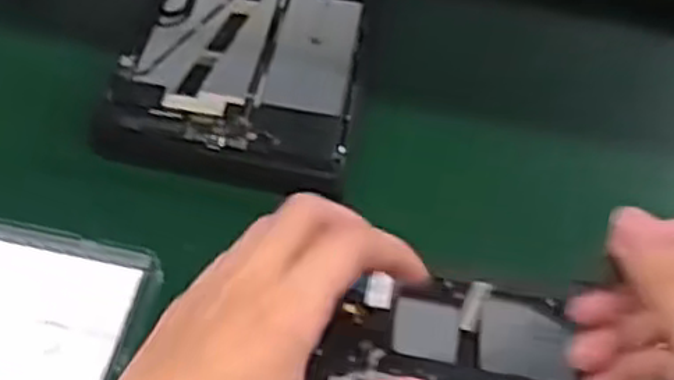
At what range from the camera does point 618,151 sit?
0.840 m

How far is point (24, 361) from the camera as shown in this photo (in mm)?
416

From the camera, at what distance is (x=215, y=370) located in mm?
300

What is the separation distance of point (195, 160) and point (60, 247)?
9.6 cm

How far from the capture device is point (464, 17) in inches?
33.29

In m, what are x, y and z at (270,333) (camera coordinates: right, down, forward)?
(-0.023, 0.050, 0.307)

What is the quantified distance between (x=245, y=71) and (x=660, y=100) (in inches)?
16.02

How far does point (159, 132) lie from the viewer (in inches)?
20.48

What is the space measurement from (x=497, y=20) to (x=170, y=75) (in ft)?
1.239

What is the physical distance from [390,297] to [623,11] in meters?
0.489

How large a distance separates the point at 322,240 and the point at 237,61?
0.907 feet

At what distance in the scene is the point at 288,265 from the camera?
327 millimetres

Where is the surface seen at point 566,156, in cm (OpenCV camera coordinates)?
(20.3, -2.8, 85.8)

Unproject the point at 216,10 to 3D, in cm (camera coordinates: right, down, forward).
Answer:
(-8.5, -12.4, 62.3)

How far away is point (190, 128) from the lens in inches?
20.91

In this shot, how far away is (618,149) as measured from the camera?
84.0 centimetres

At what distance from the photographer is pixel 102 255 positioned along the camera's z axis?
46.4 centimetres

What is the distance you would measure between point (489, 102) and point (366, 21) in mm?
255
